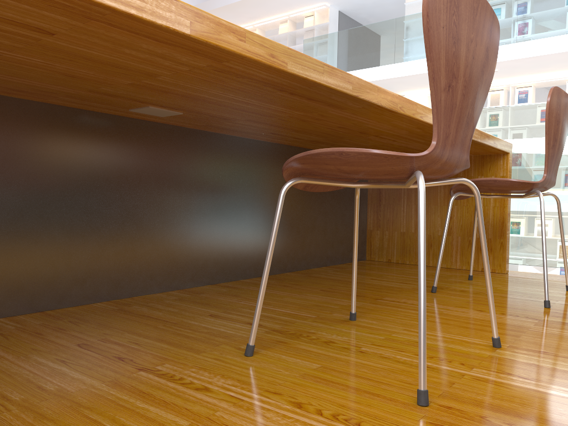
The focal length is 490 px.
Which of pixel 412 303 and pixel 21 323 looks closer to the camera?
pixel 21 323

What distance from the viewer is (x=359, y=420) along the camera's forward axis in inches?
27.3

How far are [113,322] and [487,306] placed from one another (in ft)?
3.58

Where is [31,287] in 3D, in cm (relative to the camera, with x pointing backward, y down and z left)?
(-129, 20, 66)

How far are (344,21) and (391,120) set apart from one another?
9.77 m

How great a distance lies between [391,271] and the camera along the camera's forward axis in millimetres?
2276

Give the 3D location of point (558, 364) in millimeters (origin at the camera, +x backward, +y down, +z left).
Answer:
(-964, 297, -538)

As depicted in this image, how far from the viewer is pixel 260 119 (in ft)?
4.90

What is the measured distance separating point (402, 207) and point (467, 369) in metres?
1.72

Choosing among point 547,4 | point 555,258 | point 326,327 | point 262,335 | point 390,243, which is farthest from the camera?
point 547,4

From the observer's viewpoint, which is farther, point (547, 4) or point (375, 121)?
point (547, 4)

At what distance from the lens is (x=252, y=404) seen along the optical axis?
2.44 feet

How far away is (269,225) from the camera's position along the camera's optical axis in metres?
2.06

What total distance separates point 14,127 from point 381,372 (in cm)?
106

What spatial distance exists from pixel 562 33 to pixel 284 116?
653cm

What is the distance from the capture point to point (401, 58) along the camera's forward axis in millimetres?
7842

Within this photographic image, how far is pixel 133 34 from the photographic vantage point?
29.5 inches

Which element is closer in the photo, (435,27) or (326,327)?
(435,27)

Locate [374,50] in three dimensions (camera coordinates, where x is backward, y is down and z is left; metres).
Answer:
(-8.13, -2.68, -1.50)

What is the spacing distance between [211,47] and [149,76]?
0.81 feet

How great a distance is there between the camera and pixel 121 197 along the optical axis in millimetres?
1495

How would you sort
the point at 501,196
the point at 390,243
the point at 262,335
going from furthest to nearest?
the point at 390,243, the point at 501,196, the point at 262,335

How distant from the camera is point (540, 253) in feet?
7.58
